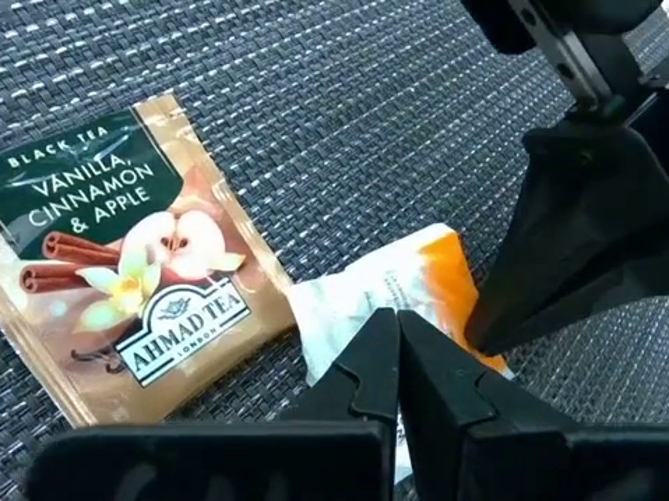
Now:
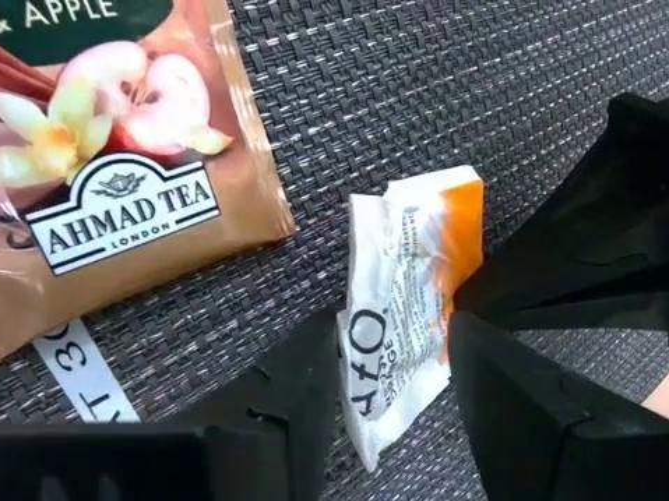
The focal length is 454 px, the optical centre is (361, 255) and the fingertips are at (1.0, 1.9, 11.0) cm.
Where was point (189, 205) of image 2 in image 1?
[226, 311]
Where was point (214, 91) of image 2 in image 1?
[224, 227]
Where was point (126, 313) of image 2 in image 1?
[199, 410]
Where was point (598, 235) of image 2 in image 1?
[554, 234]
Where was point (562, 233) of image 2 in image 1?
[528, 247]
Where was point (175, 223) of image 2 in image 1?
[219, 327]
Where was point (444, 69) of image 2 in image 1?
[388, 161]
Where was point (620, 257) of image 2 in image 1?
[577, 248]
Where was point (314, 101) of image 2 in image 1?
[297, 213]
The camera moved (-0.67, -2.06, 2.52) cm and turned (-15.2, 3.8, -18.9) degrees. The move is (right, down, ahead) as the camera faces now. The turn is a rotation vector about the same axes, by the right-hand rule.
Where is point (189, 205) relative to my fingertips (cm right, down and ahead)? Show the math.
In image 1: (226, 311)
Lens distortion: small
Corrected for the turn = (226, 311) rotated by (15.2, -3.8, 18.9) degrees = (199, 138)
Parallax in y = 138 - 205 = -67 px
Pixels from centre = 138 - 255 = -117 px
Depth = (focal length * move down - pixels from centre * move ahead) / parallax = (454 * (-2.06) - (-117) * 2.52) / (-67) = (-935.24 - (-294.84)) / (-67) = -640.4 / (-67) = 9.6 cm
Right of the camera = (x - centre x) * depth / focal length = (189 - 361) * 9.6 / 454 = -3.6 cm
Down from the camera = (y - centre y) * depth / focal length = (205 - 255) * 9.6 / 454 = -1.1 cm
Offset = (right, down, depth) - fingertips = (-3.6, -1.1, 9.6) - (1.0, 1.9, 11.0) = (-4.6, -3.0, -1.4) cm
If I closed now, would that point be between the fingertips? no
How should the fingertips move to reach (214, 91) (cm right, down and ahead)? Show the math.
In image 1: (224, 227)
Lens distortion: small
Corrected for the turn = (224, 227) rotated by (15.2, -3.8, 18.9) degrees = (219, 48)
Parallax in y = 48 - 91 = -43 px
Pixels from centre = 48 - 255 = -207 px
Depth = (focal length * move down - pixels from centre * move ahead) / parallax = (454 * (-2.06) - (-207) * 2.52) / (-43) = (-935.24 - (-521.64)) / (-43) = -413.6 / (-43) = 9.6 cm
Right of the camera = (x - centre x) * depth / focal length = (214 - 361) * 9.6 / 454 = -3.1 cm
Down from the camera = (y - centre y) * depth / focal length = (91 - 255) * 9.6 / 454 = -3.5 cm
Offset = (right, down, depth) - fingertips = (-3.1, -3.5, 9.6) - (1.0, 1.9, 11.0) = (-4.1, -5.4, -1.4) cm
If I closed now, would that point be between the fingertips? no
